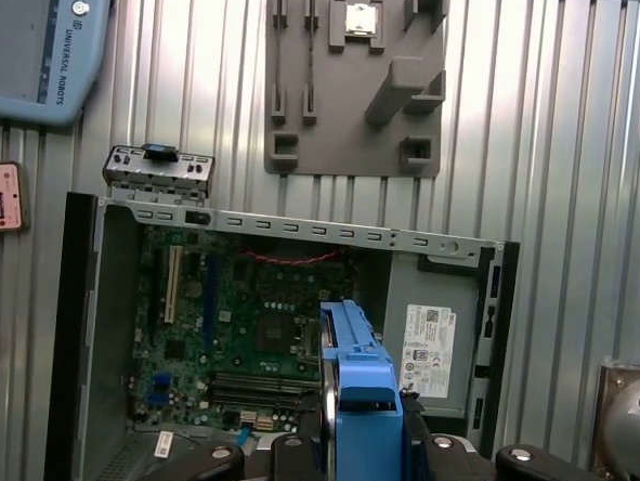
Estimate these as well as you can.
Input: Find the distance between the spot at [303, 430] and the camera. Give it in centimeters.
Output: 12.2 centimeters
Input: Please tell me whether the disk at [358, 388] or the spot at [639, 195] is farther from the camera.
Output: The spot at [639, 195]
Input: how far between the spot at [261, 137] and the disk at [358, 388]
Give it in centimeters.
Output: 41.4 centimeters
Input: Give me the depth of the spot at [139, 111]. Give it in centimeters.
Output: 49.5 centimeters
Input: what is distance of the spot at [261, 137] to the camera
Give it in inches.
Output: 19.7 inches
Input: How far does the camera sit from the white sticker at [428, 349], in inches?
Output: 14.0 inches
